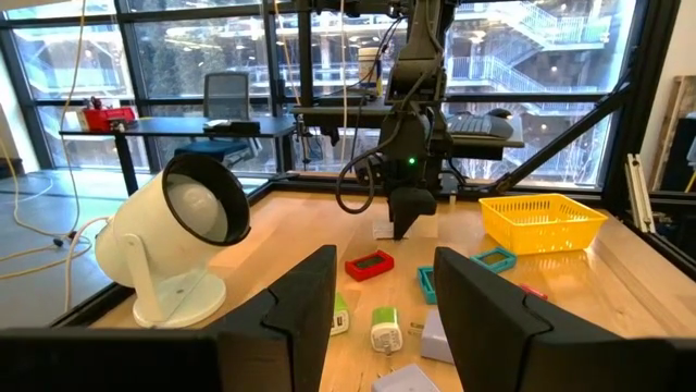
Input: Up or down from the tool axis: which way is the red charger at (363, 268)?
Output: You'd move down.
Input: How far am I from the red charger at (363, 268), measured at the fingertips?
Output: 15 inches in a straight line.
